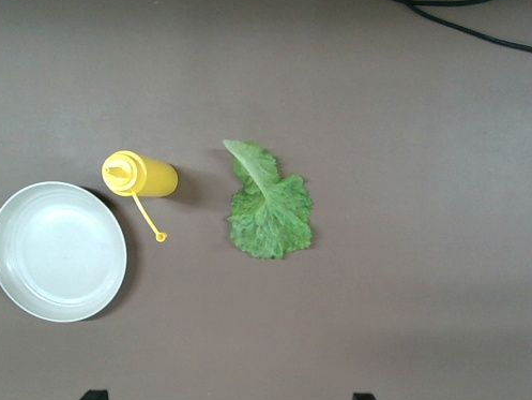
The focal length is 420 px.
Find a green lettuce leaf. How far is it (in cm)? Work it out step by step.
Position in the image: (272, 206)
Edge pixels: (266, 150), (272, 257)
Apparent span = √((272 - 266)² + (257 - 150)²) = 107 px
Physical span ≈ 14.3 cm
Distance from the camera = focal length × physical span / apparent span = 420 × 14.3 / 107 = 56.1 cm
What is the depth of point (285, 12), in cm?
53.5
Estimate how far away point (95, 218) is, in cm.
57.8
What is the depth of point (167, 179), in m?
0.526
